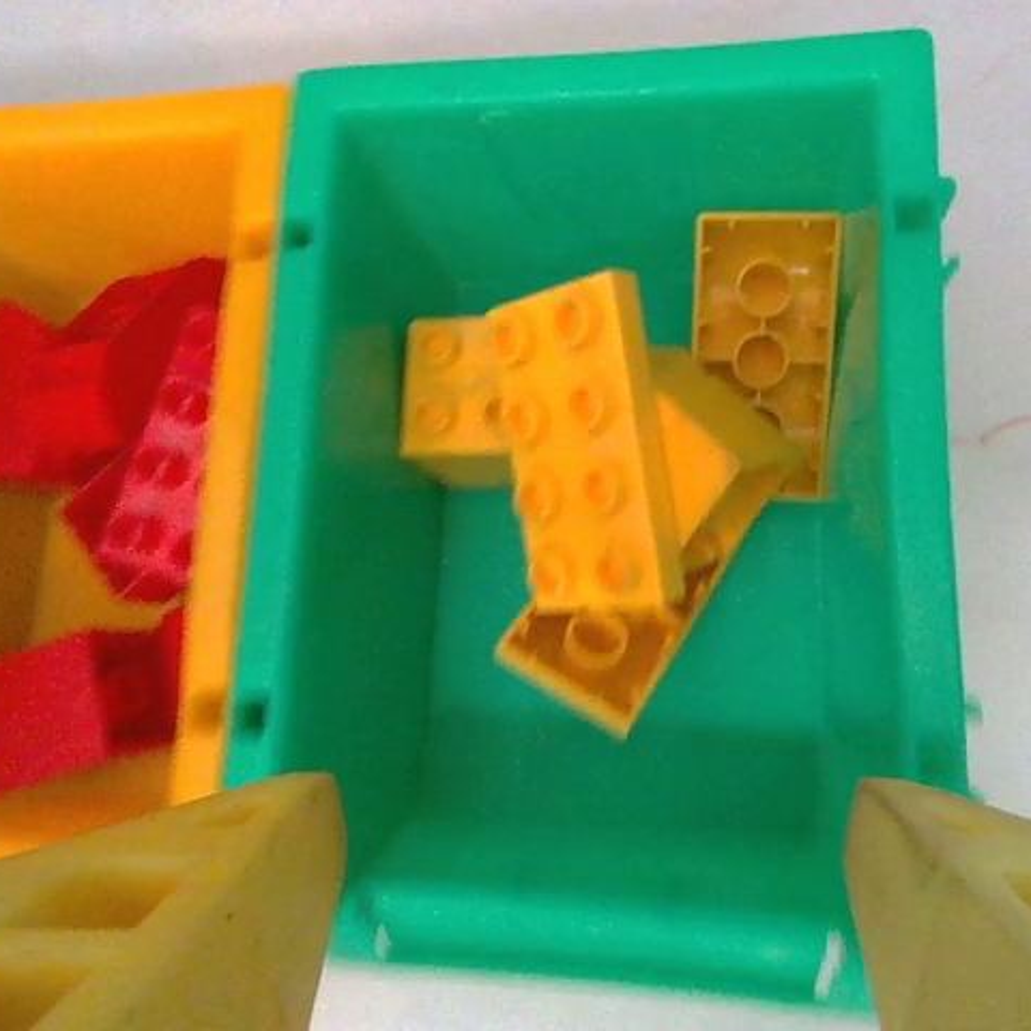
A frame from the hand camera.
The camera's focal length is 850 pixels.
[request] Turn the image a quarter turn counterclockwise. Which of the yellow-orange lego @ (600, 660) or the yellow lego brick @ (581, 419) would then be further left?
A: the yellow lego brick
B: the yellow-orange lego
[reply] A
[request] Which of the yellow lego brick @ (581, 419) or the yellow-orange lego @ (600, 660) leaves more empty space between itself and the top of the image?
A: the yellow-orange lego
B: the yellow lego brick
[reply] A
